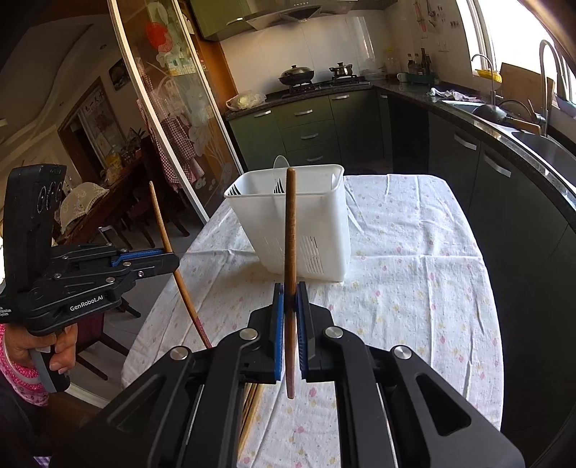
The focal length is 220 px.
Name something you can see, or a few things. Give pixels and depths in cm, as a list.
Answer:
- table [414,252]: 31.1 cm

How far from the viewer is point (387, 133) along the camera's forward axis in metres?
1.506

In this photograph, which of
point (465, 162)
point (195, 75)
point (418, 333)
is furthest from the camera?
point (195, 75)

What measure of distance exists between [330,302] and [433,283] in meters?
0.157

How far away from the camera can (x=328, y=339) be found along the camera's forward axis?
0.078 m

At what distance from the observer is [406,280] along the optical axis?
0.283 m

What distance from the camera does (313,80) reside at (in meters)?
1.821

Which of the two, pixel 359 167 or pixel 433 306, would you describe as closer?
pixel 433 306

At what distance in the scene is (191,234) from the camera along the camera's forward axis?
6.284ft

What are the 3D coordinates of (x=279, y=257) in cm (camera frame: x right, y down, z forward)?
(-1.0, 2.9, 32.4)

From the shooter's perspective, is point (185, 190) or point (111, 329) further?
point (111, 329)

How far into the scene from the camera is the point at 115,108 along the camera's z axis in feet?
6.526

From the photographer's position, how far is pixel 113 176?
163.5 cm

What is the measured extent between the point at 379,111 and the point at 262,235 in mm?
1784

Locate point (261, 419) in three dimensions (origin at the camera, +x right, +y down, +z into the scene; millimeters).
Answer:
(-29, 216, 197)

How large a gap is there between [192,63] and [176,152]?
2.816 feet

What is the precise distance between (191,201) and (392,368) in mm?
1319

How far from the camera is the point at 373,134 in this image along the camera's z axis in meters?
1.678
